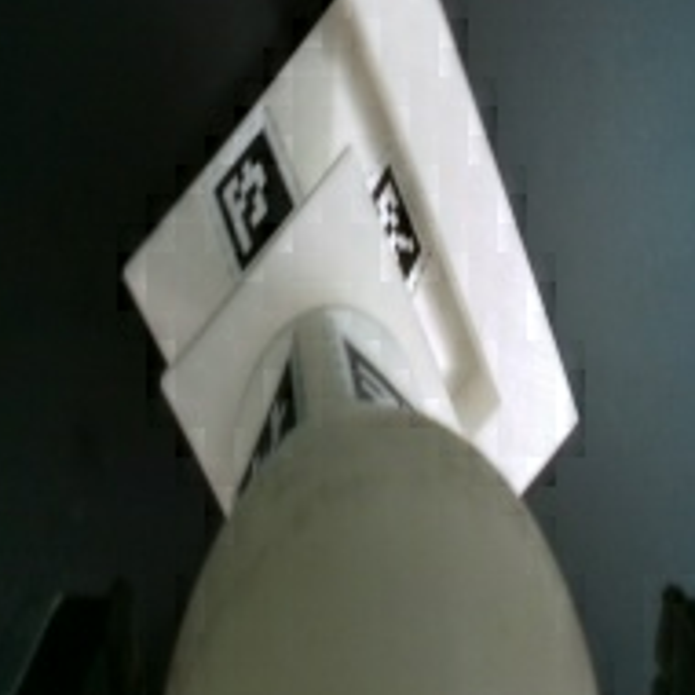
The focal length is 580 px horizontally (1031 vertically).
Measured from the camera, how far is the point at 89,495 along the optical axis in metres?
0.206

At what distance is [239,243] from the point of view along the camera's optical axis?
18.5 cm

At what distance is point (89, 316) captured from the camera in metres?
0.196

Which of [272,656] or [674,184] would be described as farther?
[674,184]

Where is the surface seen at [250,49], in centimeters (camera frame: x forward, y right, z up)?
(18.8, -3.2, 5.5)

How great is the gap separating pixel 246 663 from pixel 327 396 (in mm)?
40

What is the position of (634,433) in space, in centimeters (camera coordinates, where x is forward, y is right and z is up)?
(22.9, 11.4, -1.9)

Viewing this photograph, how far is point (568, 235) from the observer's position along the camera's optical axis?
0.213m

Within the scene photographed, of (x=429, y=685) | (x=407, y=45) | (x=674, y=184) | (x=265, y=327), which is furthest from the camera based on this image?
(x=674, y=184)

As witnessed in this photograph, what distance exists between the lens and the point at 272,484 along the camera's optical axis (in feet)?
0.250

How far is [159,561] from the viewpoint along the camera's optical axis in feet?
0.698

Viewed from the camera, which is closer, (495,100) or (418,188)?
(418,188)

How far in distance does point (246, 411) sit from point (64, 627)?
56 mm

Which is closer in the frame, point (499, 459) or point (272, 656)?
point (272, 656)

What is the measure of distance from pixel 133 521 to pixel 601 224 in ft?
0.595

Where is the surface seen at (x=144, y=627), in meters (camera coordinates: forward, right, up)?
(0.216, -0.075, -0.058)

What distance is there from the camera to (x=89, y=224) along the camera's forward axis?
19.1cm

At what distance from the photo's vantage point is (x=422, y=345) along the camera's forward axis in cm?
14.8

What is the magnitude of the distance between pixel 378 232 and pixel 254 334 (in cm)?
3.4

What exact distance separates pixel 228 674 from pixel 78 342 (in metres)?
0.154

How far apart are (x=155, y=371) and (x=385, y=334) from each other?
104 mm

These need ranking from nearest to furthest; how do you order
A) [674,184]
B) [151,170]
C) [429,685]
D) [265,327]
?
[429,685], [265,327], [151,170], [674,184]

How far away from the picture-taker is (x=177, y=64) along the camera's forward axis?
186 mm
